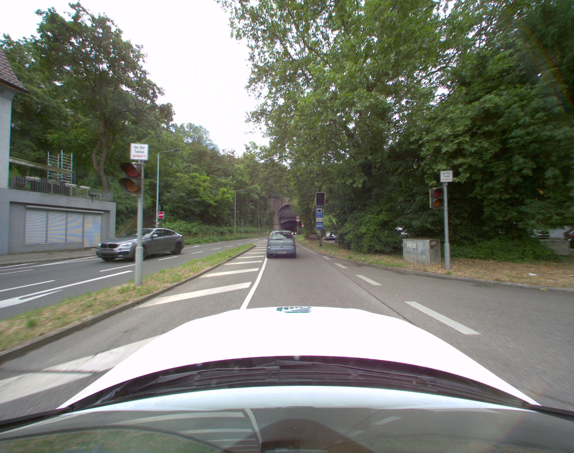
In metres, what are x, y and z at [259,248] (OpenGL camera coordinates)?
(-2.65, -1.97, -18.20)

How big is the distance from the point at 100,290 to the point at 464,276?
33.6ft

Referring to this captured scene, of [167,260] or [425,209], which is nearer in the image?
[425,209]

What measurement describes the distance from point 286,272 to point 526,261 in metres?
8.76

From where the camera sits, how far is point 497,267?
7.54m

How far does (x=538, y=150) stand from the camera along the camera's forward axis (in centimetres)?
651

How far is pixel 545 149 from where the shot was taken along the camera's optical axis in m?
6.36

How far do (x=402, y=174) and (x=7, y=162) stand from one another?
22314 millimetres

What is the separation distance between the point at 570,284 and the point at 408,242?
4.58m

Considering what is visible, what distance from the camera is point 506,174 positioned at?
723 centimetres

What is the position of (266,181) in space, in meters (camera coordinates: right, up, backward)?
(-2.80, 4.81, -24.20)

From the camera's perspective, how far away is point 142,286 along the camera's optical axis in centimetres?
518

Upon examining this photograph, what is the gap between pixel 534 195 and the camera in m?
7.65

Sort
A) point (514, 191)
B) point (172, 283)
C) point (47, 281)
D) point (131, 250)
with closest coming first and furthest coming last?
point (172, 283)
point (47, 281)
point (514, 191)
point (131, 250)

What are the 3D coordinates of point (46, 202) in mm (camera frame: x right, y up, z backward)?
(-16193, 1479, -14219)

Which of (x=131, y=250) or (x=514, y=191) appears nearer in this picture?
(x=514, y=191)

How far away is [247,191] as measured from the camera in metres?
42.0

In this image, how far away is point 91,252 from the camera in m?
14.4

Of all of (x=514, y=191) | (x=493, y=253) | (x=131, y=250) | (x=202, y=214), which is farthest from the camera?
(x=202, y=214)

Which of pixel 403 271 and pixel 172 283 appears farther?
pixel 403 271

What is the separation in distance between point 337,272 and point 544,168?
6.98m

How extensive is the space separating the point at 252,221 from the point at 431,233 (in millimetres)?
45374

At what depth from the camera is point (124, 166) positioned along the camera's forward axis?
17.1ft
